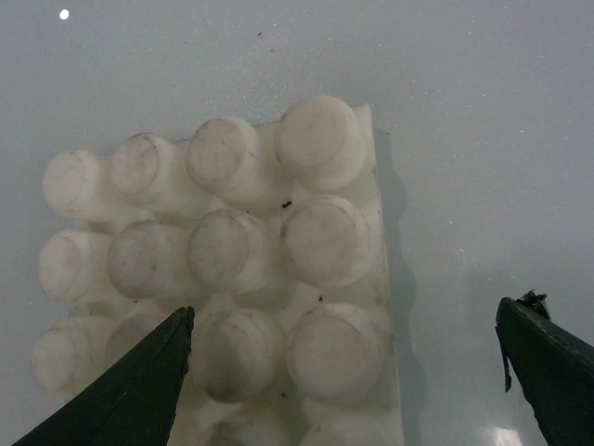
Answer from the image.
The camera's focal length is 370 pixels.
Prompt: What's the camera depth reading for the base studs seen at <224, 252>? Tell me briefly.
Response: Close to 112 mm.

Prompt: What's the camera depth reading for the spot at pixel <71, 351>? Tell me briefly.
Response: Close to 125 mm.

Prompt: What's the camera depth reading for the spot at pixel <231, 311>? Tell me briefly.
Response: Close to 111 mm.

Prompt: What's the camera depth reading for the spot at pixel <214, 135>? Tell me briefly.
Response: Close to 119 mm.

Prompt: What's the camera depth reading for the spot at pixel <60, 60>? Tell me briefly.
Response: Close to 208 mm.

